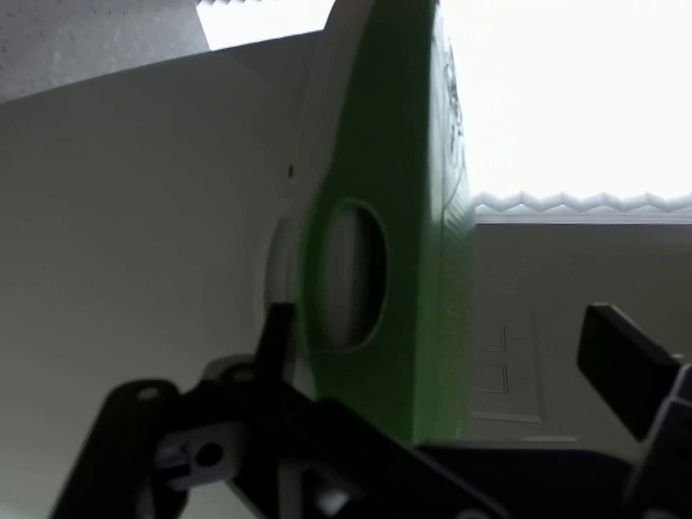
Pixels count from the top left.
**what depth is the spot at pixel [311, 288] at**
Close to 15.7 cm.

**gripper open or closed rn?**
The gripper is open.

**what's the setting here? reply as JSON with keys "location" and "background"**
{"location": "indoors", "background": "bright window with a pleated shade, wall below it"}

**Please compare point [194, 85] and the oval cutout at pixel [355, 274] and say which is nearer to the camera.**
The nearer one is the oval cutout at pixel [355, 274].

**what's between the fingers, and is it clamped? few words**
green and white object, not clamped

**How far into the scene is point [691, 445], counting from the camera?**
That's 8.9 cm.

